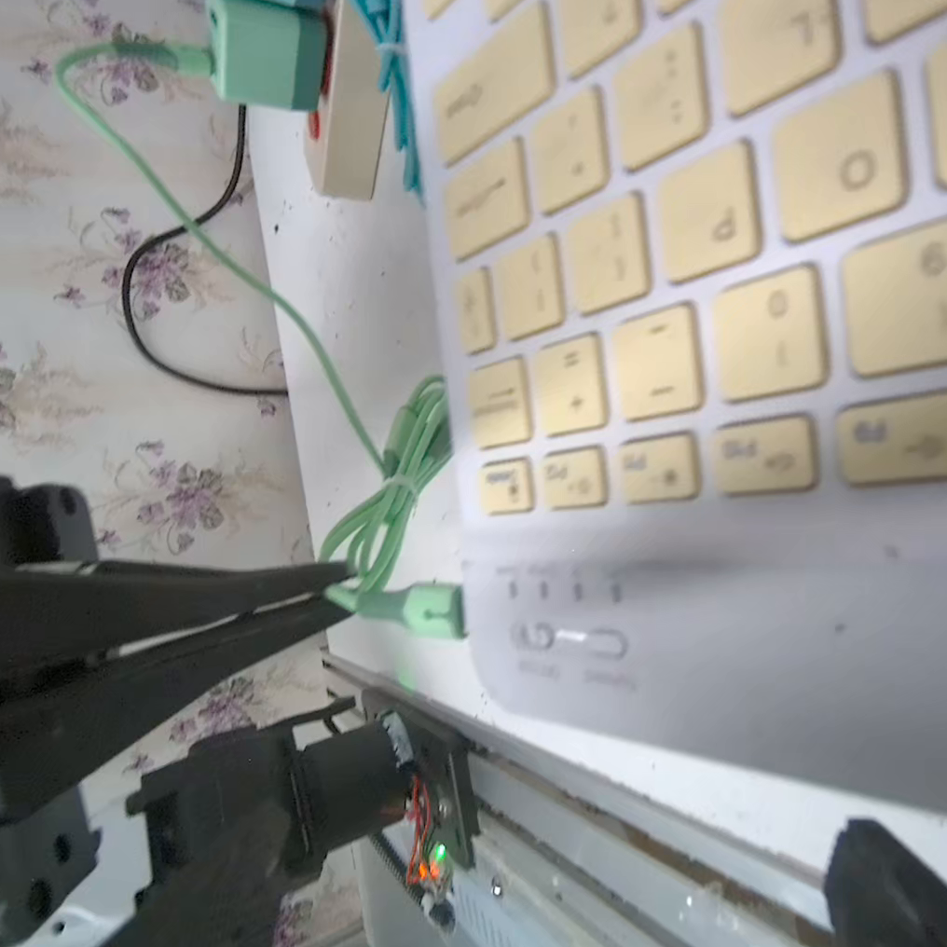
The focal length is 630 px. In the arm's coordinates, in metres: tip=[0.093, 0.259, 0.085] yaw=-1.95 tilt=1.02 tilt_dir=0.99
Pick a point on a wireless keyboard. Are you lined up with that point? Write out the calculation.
Wireless keyboard: at (931, 250)
Spot straight below the gripper: (881, 673)
Error right in the image ≈ 0.024 m
Error up in the image ≈ 0.081 m
Image right, in the arm's axes = (cos(yaw), sin(yaw)) = (cos(-1.95), sin(-1.95)) = (-0.370, -0.929)
Image up, in the arm's axes = (-sin(yaw), cos(yaw)) = (0.929, -0.370)
Move = error right × image right + error up × image up = 0.024 × (-0.370, -0.929) + 0.081 × (0.929, -0.370) = (0.066, -0.052) m
Goal = tip + move = (0.093, 0.259) + (0.066, -0.052) = (0.159, 0.207) m
Distance to move = √(0.066² + (-0.052)²) = 0.084 m
Lined up (within 0.02 m)? 0.084 ≥ 0.02, so no
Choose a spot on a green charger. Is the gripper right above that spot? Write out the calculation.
Green charger: at (267, 40)
Spot straight below the gripper: (881, 673)
Error right in the image ≈ -0.288 m
Error up in the image ≈ 0.179 m
Image right, in the arm's axes = (cos(yaw), sin(yaw)) = (cos(-1.95), sin(-1.95)) = (-0.370, -0.929)
Image up, in the arm's axes = (-sin(yaw), cos(yaw)) = (0.929, -0.370)
Move = error right × image right + error up × image up = -0.288 × (-0.370, -0.929) + 0.179 × (0.929, -0.370) = (0.273, 0.201) m
Goal = tip + move = (0.093, 0.259) + (0.273, 0.201) = (0.366, 0.460) m
Distance to move = √(0.273² + 0.201²) = 0.339 m
Lined up (within 0.02 m)? 0.339 ≥ 0.02, so no
